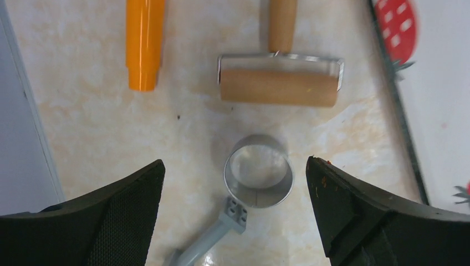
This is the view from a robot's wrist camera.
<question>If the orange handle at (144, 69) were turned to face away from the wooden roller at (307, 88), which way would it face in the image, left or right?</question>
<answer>Left</answer>
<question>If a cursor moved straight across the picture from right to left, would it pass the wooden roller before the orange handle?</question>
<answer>Yes</answer>
